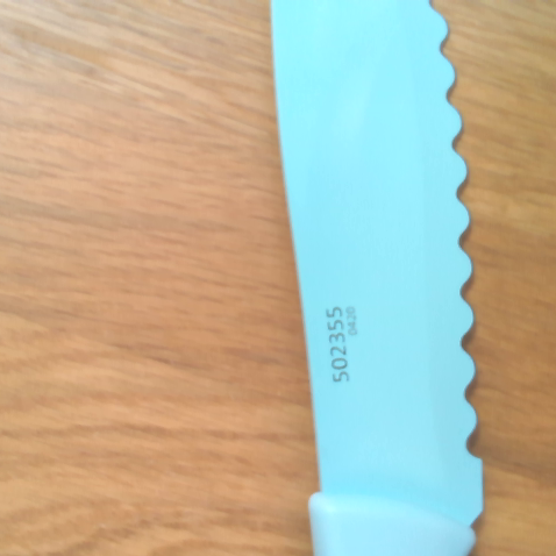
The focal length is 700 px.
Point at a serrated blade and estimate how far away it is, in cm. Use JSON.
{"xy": [382, 233], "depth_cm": 14.2}
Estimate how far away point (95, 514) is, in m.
0.143
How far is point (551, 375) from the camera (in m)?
0.145
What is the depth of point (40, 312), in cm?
14.4
